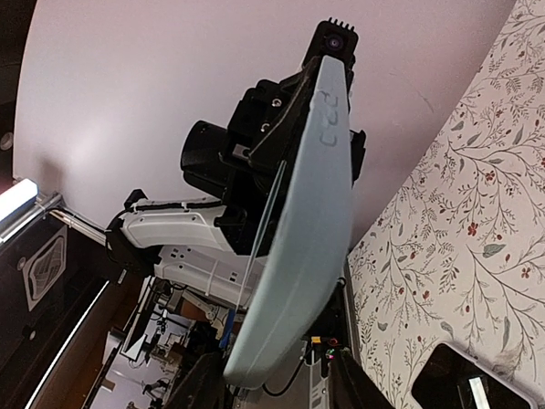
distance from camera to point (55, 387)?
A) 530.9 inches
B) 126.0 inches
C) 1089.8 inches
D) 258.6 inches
B) 126.0 inches
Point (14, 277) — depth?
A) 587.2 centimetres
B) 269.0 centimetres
B) 269.0 centimetres
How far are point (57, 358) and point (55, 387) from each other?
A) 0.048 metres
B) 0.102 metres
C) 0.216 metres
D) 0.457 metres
D) 0.457 metres
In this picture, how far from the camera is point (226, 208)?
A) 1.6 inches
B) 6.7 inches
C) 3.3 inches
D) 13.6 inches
D) 13.6 inches
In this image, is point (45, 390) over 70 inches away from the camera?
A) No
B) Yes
B) Yes
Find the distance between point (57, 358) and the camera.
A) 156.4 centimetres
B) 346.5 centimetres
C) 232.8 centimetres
B) 346.5 centimetres
